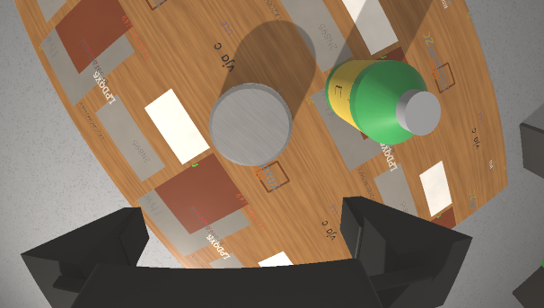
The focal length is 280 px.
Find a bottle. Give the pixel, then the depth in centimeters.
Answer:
(382, 100), 18.5 centimeters

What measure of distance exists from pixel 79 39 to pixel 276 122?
0.263 metres

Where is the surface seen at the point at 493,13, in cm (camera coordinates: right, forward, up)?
(102.8, 87.5, 65.0)

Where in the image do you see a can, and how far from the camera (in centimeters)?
(250,124), 27.1 centimeters

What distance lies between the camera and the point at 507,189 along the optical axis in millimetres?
1176

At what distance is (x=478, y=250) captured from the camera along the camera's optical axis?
1303 mm

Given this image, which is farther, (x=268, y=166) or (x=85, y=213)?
(x=85, y=213)

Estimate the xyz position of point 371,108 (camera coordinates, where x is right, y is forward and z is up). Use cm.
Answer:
(7.3, 19.4, 3.4)

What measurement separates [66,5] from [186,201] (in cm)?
30.0

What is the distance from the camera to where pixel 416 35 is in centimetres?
28.1

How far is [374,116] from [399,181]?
0.185 m

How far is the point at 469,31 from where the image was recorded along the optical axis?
27.9 centimetres

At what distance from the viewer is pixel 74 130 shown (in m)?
0.962

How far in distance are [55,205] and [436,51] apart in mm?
1551

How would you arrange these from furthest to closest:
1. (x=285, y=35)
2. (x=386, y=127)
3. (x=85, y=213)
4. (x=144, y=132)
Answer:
(x=85, y=213)
(x=144, y=132)
(x=285, y=35)
(x=386, y=127)

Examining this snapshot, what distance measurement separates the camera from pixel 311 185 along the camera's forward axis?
1.098ft

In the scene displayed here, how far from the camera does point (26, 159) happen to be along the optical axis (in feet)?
3.230

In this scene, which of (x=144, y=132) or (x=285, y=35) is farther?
(x=144, y=132)

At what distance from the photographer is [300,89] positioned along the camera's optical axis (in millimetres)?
297
